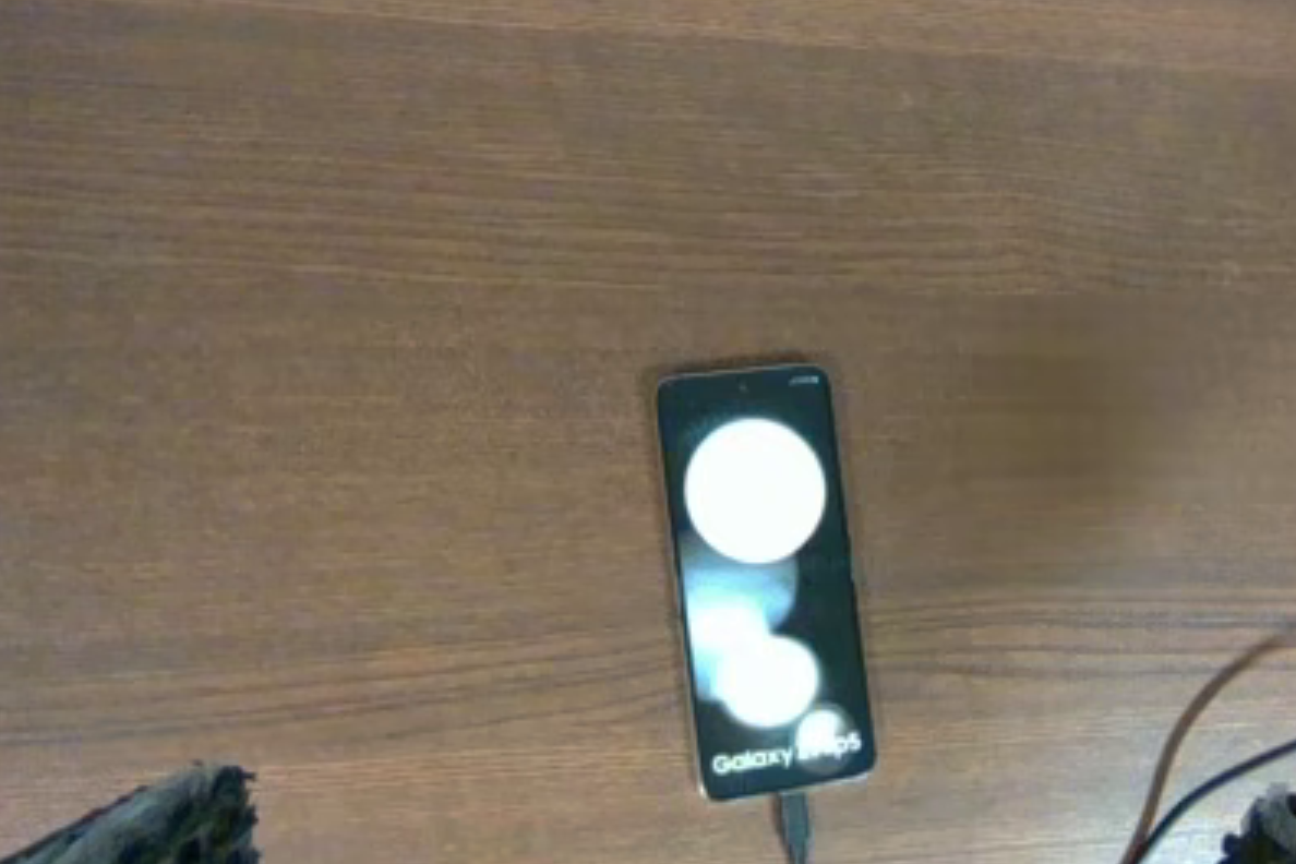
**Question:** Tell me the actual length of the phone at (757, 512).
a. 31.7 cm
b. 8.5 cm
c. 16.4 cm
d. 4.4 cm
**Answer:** c.

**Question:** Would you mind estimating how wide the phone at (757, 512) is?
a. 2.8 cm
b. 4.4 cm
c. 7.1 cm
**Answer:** c.

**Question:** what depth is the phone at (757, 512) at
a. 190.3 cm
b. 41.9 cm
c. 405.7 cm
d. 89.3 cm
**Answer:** b.

